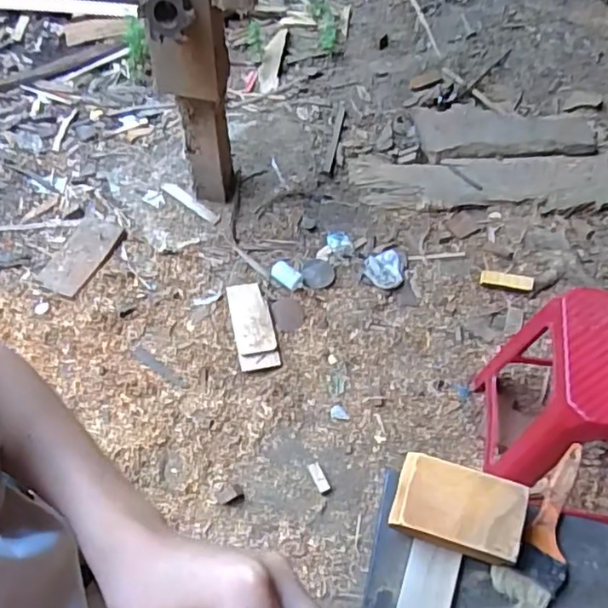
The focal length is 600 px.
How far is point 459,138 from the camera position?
196.3 cm

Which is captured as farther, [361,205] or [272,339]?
[361,205]

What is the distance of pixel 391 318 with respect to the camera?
1.62m

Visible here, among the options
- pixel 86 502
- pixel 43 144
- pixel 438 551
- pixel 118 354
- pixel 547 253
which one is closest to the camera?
pixel 86 502

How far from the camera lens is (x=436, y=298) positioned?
1.66 meters

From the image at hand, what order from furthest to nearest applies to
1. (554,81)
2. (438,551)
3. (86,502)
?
(554,81)
(438,551)
(86,502)

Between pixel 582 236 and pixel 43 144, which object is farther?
pixel 43 144

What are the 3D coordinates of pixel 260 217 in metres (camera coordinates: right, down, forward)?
(-0.134, -0.258, 1.798)

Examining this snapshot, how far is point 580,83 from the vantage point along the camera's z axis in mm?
2226

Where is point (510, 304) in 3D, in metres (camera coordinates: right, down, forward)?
(0.543, 0.004, 1.639)

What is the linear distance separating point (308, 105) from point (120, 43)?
0.76 meters

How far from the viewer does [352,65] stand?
2247 mm

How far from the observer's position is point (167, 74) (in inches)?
54.24

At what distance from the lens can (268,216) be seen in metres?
1.80

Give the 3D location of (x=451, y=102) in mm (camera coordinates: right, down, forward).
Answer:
(491, -676, 2093)

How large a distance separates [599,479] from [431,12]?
6.167 ft

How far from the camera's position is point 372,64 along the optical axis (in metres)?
2.25

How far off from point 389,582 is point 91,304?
127.3 centimetres

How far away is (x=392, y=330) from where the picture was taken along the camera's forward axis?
159.8 centimetres

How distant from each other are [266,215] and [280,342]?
450mm

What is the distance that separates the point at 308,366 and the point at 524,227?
0.77 m

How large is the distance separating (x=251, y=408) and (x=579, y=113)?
59.87 inches

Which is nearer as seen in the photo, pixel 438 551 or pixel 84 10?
pixel 438 551
